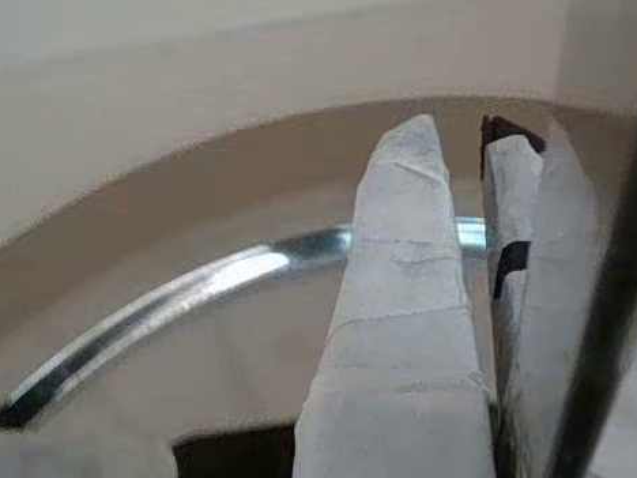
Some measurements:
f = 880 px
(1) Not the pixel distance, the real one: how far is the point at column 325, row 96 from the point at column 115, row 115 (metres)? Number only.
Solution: 0.059
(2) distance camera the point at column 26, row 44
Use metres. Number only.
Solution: 0.261
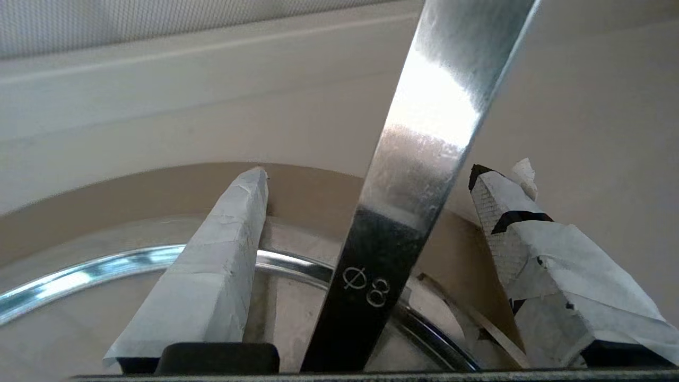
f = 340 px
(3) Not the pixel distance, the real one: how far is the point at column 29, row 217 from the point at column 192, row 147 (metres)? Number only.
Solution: 0.061
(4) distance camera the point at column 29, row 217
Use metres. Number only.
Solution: 0.119
